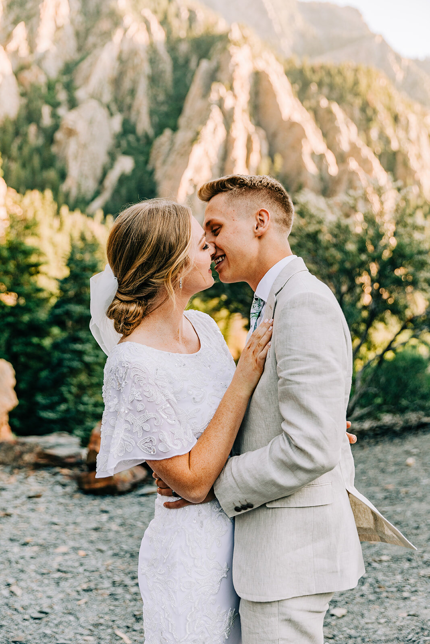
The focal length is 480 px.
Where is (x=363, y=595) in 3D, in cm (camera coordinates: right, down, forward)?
(141, 259, 458)

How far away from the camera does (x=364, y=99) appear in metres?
70.6

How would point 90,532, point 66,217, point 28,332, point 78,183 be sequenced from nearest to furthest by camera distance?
1. point 90,532
2. point 28,332
3. point 66,217
4. point 78,183

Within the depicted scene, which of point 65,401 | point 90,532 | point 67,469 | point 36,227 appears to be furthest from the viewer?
point 36,227

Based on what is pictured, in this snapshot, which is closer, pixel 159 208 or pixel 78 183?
pixel 159 208

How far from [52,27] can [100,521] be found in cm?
9216

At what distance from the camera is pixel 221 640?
194 cm

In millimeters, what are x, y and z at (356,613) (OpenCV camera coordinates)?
(1246, 2580, 4281)

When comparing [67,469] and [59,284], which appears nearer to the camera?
[67,469]

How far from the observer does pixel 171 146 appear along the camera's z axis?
6800 cm

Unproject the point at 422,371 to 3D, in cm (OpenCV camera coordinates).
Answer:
(582, 140, 1361)

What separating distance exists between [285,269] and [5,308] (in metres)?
18.7

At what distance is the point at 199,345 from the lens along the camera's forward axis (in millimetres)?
2371

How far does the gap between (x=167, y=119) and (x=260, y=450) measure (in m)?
81.0

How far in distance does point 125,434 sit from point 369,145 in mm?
71094

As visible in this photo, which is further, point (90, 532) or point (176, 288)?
point (90, 532)

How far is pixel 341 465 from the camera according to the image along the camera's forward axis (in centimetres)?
193

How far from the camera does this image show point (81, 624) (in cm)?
430

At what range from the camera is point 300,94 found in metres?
70.7

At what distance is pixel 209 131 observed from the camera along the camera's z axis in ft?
190

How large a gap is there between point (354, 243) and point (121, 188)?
57.1 meters

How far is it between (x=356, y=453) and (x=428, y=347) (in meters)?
4.58

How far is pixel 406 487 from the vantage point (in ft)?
25.1
